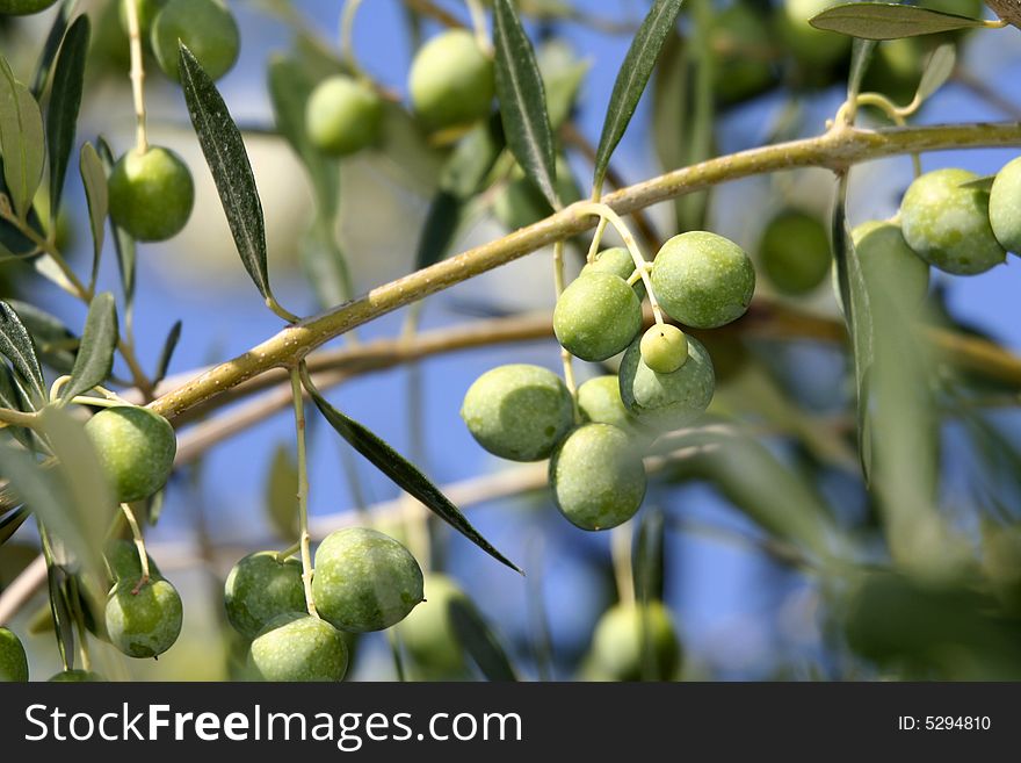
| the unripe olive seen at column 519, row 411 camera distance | 34.9cm |
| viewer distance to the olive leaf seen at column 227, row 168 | 34.3cm |
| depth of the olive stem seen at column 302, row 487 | 32.9cm |
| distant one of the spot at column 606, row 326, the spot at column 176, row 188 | The spot at column 176, row 188 |
